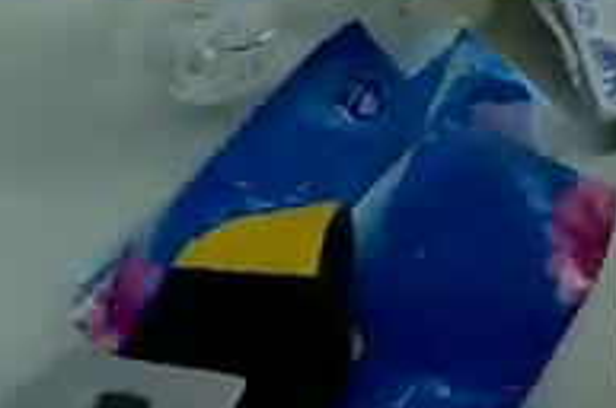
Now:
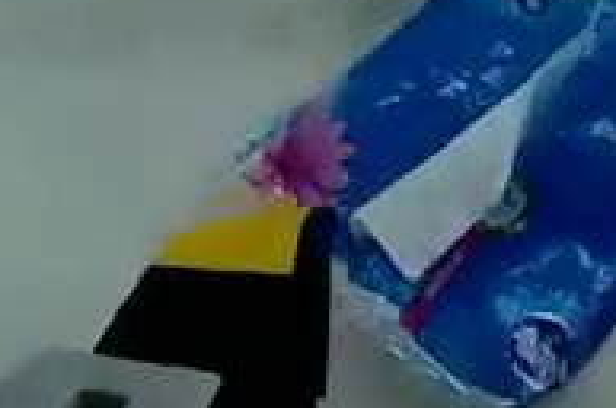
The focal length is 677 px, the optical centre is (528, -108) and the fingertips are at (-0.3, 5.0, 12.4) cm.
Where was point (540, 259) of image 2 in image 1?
[392, 399]
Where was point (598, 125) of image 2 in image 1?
[444, 246]
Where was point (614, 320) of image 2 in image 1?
out of view
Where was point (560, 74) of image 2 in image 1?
[393, 196]
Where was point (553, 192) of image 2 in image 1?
[398, 328]
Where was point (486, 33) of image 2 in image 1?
[312, 152]
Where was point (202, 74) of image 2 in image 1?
[36, 204]
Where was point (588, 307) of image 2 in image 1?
out of view
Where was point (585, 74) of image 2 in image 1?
[423, 193]
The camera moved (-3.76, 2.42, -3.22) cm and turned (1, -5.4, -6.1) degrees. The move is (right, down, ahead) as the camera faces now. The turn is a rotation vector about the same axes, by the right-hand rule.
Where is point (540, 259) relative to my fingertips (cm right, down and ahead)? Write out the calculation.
Same point in image 1: (392, 399)
Lens distortion: too large to triangulate
Depth by eye ≈ 15.8 cm
Right of the camera ≈ 0.3 cm
Down from the camera ≈ 9.6 cm
From the fingertips = (right, down, depth) - fingertips = (0.3, 9.6, 15.8) - (-0.3, 5.0, 12.4) = (0.6, 4.6, 3.4) cm
Between the fingers? no
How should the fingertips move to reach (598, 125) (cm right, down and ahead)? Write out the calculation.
Same point in image 1: (444, 246)
Lens distortion: too large to triangulate
Depth by eye ≈ 17.9 cm
Right of the camera ≈ 1.9 cm
Down from the camera ≈ 6.5 cm
From the fingertips = (right, down, depth) - fingertips = (1.9, 6.5, 17.9) - (-0.3, 5.0, 12.4) = (2.2, 1.5, 5.5) cm
Between the fingers? no
